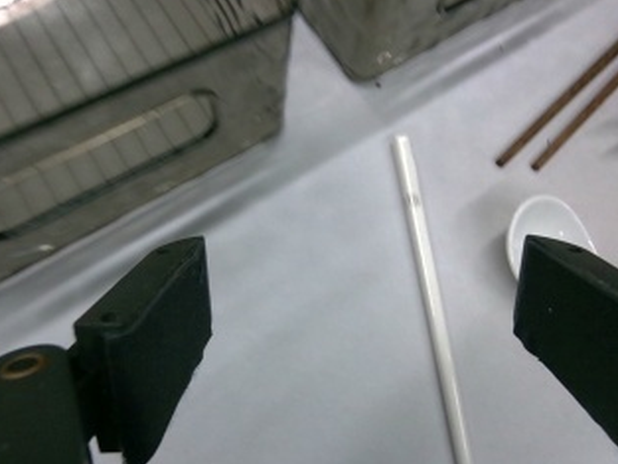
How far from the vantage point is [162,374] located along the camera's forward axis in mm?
78

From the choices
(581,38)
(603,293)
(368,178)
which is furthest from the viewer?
(581,38)

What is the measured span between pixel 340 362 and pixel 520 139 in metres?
0.138

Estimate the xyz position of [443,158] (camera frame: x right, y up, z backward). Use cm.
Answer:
(6.4, 3.5, -20.2)

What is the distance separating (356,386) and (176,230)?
0.099 m

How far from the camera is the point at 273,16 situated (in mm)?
125

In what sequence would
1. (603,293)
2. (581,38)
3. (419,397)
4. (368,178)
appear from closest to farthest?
(603,293) < (419,397) < (368,178) < (581,38)

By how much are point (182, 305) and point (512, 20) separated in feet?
0.763

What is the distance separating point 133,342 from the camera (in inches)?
2.64

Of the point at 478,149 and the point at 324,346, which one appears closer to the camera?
the point at 324,346

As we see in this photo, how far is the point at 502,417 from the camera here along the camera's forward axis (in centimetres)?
17.4

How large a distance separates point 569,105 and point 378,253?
13.2 cm

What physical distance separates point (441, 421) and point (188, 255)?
135 mm

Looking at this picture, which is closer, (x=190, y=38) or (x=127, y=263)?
(x=127, y=263)

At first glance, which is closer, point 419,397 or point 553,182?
point 419,397

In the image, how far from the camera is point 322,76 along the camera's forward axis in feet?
0.682

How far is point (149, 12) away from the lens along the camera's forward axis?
206 millimetres

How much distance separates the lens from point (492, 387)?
0.177m

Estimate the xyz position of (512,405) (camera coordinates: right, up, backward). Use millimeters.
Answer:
(86, -73, -176)

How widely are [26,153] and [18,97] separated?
10.0 cm

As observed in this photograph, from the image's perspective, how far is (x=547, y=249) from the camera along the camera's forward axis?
0.086m

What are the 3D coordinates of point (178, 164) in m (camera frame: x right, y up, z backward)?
(-0.049, 0.025, -0.164)

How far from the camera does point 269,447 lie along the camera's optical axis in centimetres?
16.5
